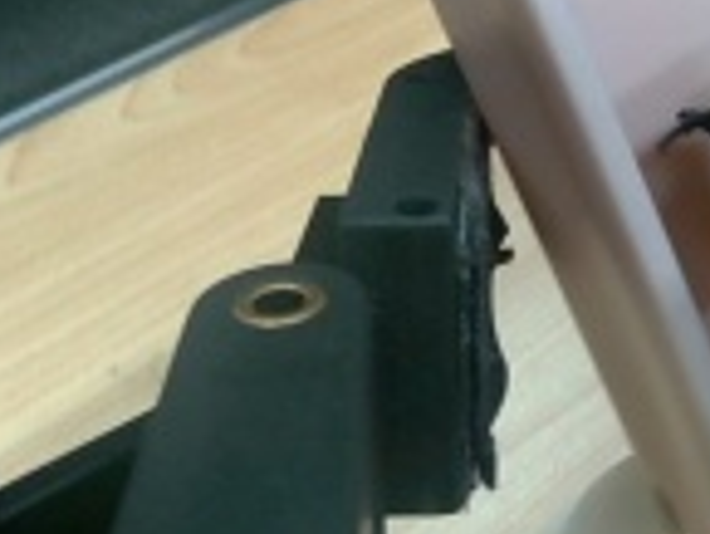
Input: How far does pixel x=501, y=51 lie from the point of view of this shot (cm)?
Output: around 9.7 cm
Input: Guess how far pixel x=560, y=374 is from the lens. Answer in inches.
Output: around 12.1 in
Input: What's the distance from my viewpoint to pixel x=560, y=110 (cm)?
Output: around 9.4 cm
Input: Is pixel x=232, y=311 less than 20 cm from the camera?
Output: yes
